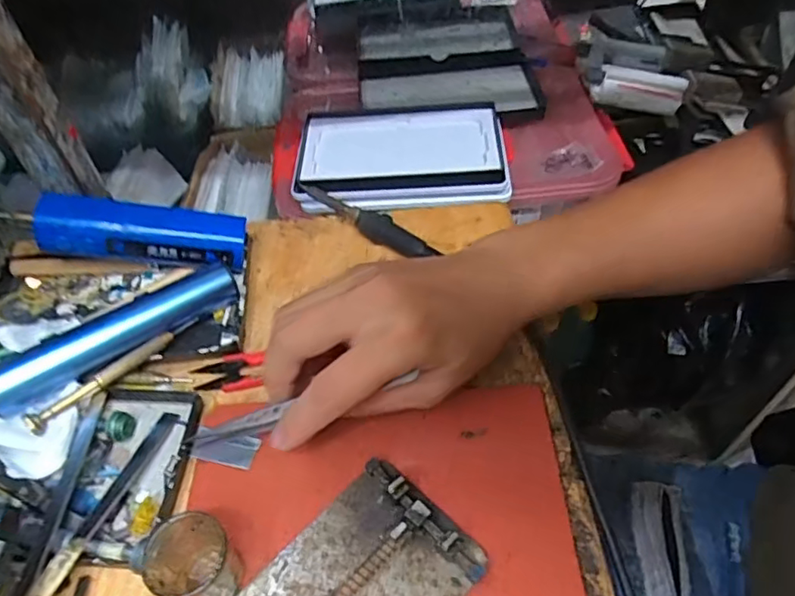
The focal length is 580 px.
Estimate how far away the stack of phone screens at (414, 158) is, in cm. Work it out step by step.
Edge pixels: (296, 165), (506, 152)
Actual span ~ 18.9 cm
Span in pixels = sqrt((506 - 296)**2 + (165 - 152)**2) = 210 px
Distance = focal length * actual span / span in pixels = 580 * 18.9 / 210 = 52.2 cm
